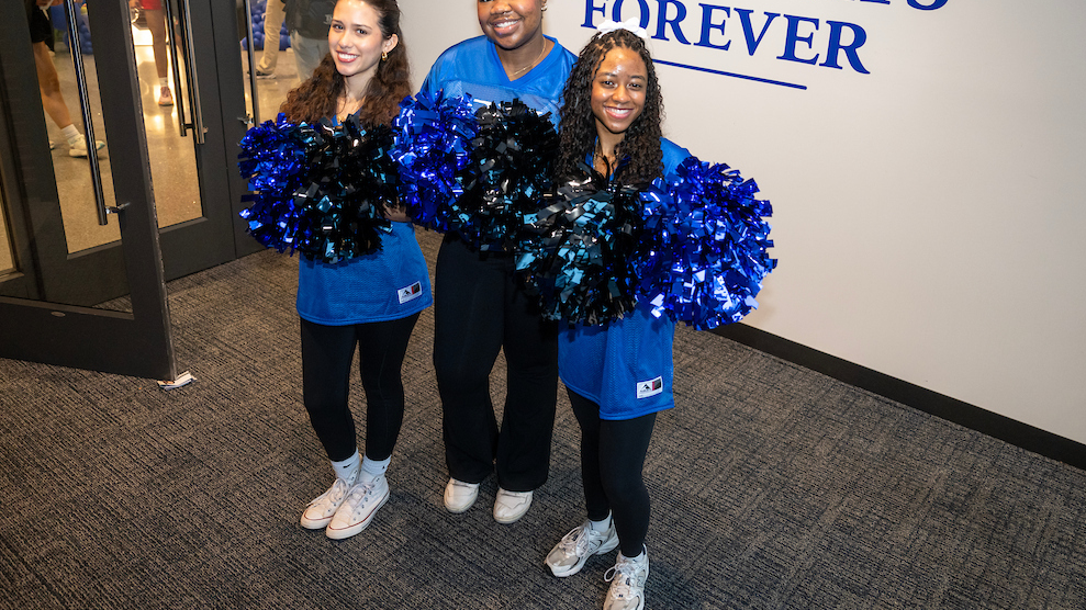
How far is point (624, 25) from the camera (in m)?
2.01
